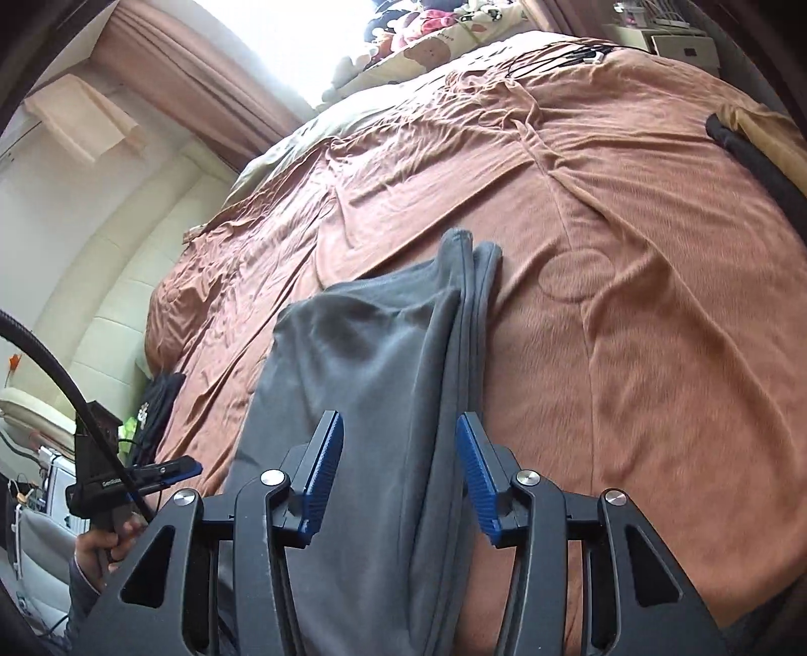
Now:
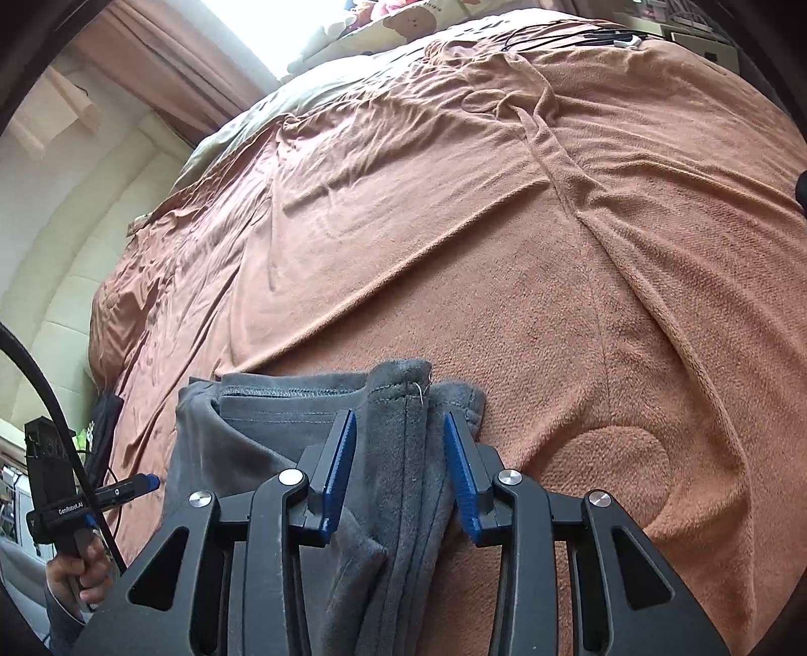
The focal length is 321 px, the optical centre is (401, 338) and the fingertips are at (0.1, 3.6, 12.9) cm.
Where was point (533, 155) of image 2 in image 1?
[524, 148]
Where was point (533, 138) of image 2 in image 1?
[524, 137]
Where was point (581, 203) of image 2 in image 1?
[551, 167]
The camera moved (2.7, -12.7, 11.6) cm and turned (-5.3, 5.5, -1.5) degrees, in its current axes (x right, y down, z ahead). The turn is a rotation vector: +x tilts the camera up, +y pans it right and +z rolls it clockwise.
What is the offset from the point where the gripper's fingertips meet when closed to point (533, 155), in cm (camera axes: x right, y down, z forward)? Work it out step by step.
In image 1: (524, 148)
Lens distortion: too large to triangulate
Depth ≈ 21.6 cm
Right of the camera ≈ 10.9 cm
Down from the camera ≈ -15.2 cm
From the fingertips = (right, down, depth) − fingertips = (10.9, -15.2, 21.6) − (0.1, 3.6, 12.9) = (10.8, -18.8, 8.7) cm
Is that point where the fingertips would close? no
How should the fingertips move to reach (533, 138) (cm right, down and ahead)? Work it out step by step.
In image 1: (524, 137)
Lens distortion: too large to triangulate
Depth ≈ 22.0 cm
Right of the camera ≈ 11.6 cm
Down from the camera ≈ -17.5 cm
From the fingertips = (right, down, depth) − fingertips = (11.6, -17.5, 22.0) − (0.1, 3.6, 12.9) = (11.5, -21.1, 9.1) cm
Is that point where the fingertips would close? no
